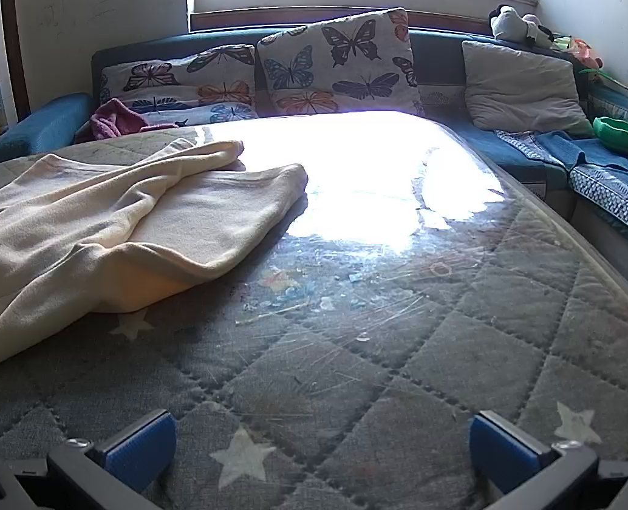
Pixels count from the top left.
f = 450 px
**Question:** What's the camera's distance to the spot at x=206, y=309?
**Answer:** 23.2 centimetres

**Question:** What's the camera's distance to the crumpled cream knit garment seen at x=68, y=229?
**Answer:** 26.8 centimetres

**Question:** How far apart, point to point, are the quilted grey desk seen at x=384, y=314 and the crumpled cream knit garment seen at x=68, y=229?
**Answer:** 20.8 centimetres

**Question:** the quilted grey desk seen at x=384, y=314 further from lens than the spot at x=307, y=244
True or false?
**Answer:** False

